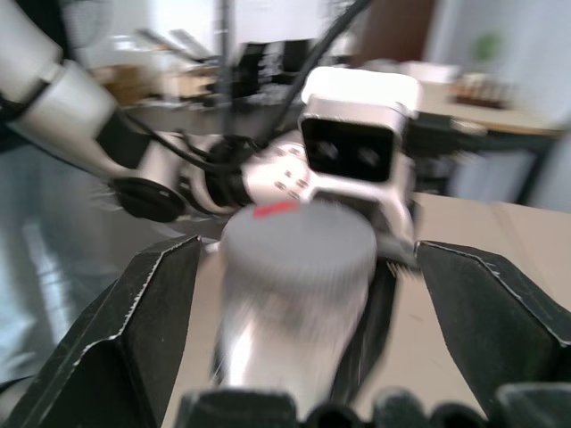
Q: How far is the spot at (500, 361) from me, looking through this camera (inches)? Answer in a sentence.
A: The distance between the lens and the spot at (500, 361) is 2.7 inches.
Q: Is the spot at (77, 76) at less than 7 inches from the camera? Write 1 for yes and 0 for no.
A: 0
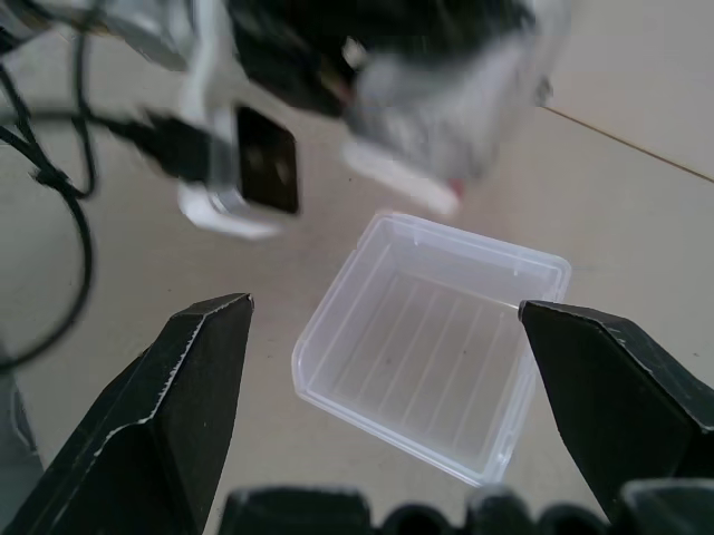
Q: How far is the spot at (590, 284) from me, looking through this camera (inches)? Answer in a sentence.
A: The distance between the lens and the spot at (590, 284) is 9.6 inches.
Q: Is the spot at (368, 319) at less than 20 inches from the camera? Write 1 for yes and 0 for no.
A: 1
